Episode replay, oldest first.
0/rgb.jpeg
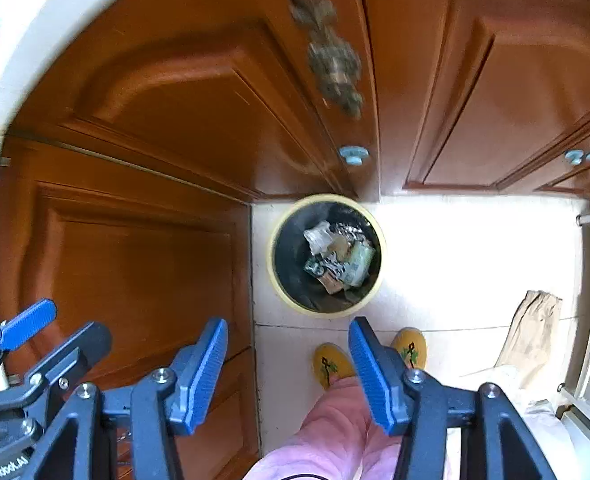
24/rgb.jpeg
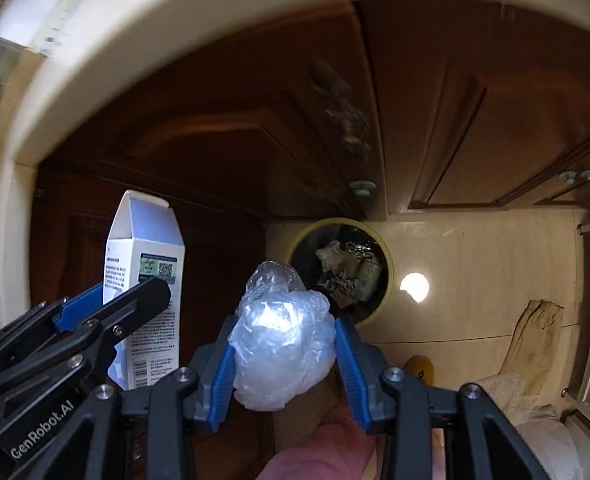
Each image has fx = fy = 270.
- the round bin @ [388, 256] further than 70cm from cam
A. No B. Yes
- A
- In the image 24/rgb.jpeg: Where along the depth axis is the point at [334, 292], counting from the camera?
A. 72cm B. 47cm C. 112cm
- A
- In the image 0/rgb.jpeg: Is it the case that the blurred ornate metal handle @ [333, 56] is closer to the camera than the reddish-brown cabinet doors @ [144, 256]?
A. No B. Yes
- B
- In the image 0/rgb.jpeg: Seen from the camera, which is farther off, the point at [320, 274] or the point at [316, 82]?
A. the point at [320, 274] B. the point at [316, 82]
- A
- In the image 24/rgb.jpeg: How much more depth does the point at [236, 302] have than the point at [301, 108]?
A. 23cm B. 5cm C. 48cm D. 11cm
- C
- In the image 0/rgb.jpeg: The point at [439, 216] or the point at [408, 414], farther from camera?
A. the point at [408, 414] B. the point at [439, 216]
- B
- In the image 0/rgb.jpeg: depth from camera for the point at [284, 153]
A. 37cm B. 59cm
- A
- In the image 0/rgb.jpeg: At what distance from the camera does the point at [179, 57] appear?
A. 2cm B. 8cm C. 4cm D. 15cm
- D
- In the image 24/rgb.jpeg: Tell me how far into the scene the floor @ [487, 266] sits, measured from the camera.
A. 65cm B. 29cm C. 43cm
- A
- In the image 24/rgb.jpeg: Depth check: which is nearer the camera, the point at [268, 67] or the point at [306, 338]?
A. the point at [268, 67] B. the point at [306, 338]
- B
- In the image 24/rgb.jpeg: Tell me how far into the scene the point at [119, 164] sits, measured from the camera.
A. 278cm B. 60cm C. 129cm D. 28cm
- D
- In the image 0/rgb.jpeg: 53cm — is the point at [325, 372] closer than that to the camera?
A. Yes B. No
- B
